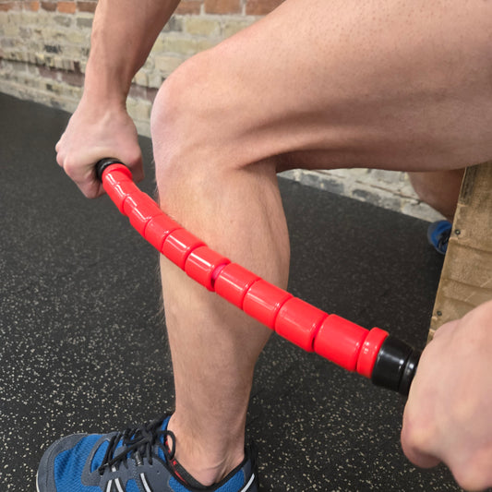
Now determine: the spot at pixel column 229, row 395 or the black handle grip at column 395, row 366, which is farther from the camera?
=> The spot at pixel column 229, row 395
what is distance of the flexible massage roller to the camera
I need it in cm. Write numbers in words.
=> Sixty-four centimetres
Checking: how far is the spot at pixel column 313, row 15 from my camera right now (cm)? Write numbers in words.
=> Sixty-seven centimetres
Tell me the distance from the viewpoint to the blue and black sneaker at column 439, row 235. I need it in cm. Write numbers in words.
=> One hundred fifty-two centimetres
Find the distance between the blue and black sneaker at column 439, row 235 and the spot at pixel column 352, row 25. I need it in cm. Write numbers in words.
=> Ninety-three centimetres
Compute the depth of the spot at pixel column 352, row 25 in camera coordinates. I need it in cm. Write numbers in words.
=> Sixty-five centimetres
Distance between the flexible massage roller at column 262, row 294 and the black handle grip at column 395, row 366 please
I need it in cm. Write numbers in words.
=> Thirteen centimetres
